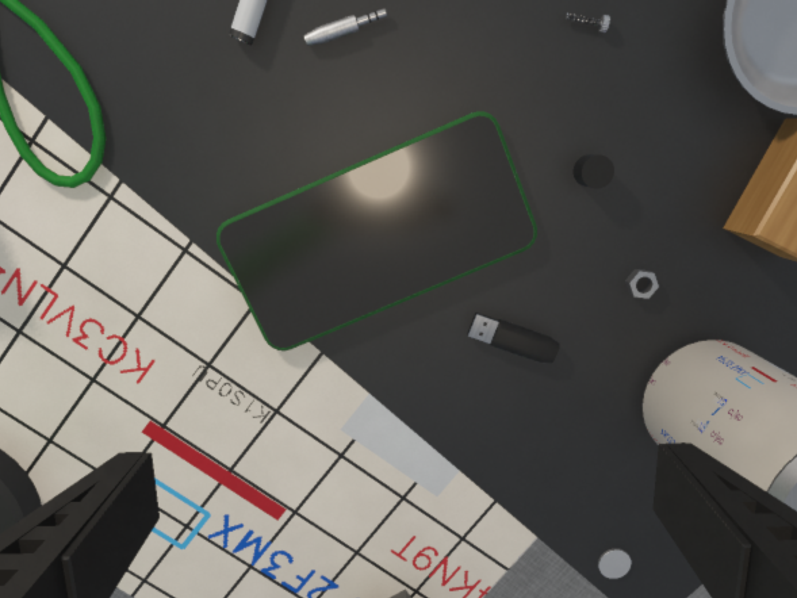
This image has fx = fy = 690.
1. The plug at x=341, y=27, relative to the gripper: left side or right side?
Left.
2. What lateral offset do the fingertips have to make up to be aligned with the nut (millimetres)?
121mm to the right.
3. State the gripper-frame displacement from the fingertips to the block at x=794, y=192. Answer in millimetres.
173mm to the right; 31mm up; 203mm forward.
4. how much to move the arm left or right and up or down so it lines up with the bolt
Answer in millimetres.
84mm to the right; 104mm up.
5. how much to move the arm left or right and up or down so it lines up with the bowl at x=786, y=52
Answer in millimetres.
175mm to the right; 92mm up.
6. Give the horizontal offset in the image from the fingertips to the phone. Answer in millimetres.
11mm to the left.
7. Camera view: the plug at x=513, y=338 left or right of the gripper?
Right.
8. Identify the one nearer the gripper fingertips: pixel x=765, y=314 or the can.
The can.
